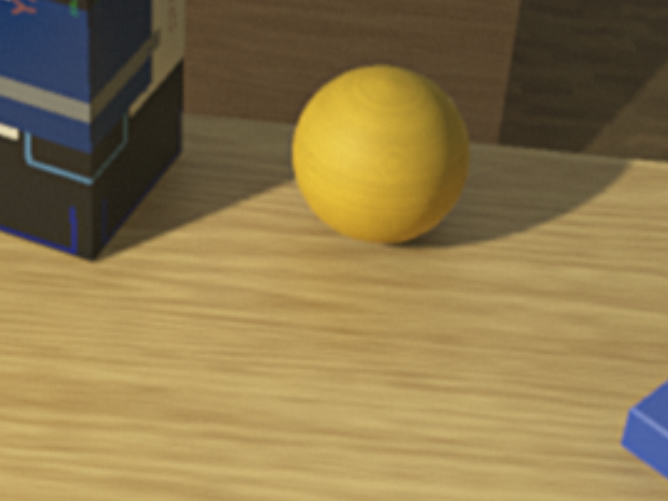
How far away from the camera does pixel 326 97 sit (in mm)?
660

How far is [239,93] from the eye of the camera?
6.391ft

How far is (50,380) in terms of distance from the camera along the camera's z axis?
624 mm

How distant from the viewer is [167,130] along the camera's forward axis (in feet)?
2.29
